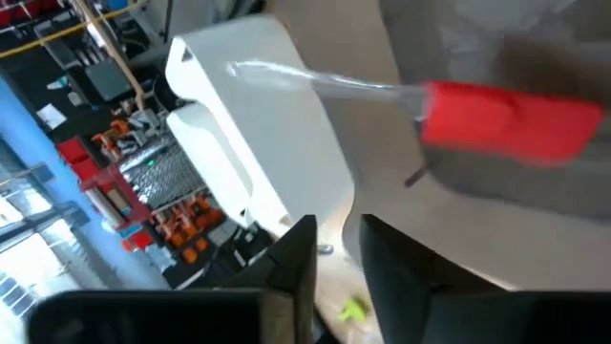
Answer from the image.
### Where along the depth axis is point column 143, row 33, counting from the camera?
Looks like 131.4 in.

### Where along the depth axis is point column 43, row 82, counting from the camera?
Looks like 140.6 in.

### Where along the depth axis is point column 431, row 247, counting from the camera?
Looks like 10.4 in.

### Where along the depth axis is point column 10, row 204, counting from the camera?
Looks like 127.4 in.

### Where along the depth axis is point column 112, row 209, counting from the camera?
Looks like 21.9 in.

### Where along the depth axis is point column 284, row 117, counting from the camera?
Looks like 9.4 in.

